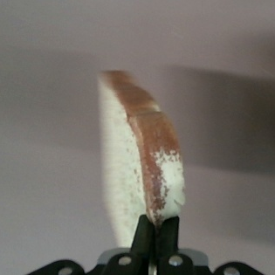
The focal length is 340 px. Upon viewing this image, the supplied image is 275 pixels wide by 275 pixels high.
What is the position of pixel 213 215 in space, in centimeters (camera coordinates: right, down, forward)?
(9.9, 10.0, 43.6)

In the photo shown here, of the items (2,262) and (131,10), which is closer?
(131,10)

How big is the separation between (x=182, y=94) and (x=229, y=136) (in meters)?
0.073

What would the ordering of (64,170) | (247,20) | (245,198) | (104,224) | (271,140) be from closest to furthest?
1. (247,20)
2. (271,140)
3. (245,198)
4. (64,170)
5. (104,224)

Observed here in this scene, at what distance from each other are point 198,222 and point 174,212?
313mm

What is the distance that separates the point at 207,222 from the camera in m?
0.445

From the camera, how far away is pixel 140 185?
16.0 centimetres

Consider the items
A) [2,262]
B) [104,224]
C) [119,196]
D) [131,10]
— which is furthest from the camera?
[2,262]

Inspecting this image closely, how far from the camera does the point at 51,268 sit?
118 millimetres

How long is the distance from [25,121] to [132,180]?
0.291 metres

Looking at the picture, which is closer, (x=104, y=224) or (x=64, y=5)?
(x=64, y=5)

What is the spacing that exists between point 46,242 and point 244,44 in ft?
1.293

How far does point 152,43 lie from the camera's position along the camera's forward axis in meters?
0.347

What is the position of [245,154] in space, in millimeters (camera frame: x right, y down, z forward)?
(126, 20, 384)

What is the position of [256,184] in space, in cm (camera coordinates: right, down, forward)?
(14.4, 5.8, 40.1)

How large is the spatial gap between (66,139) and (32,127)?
4.4 centimetres

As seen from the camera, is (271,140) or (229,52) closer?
(229,52)

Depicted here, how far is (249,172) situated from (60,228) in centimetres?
27.7

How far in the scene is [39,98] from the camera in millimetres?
409

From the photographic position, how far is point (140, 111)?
167 mm

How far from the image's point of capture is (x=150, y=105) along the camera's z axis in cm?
17.4

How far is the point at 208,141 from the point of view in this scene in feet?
1.272

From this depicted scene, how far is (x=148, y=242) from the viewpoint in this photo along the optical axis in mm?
140
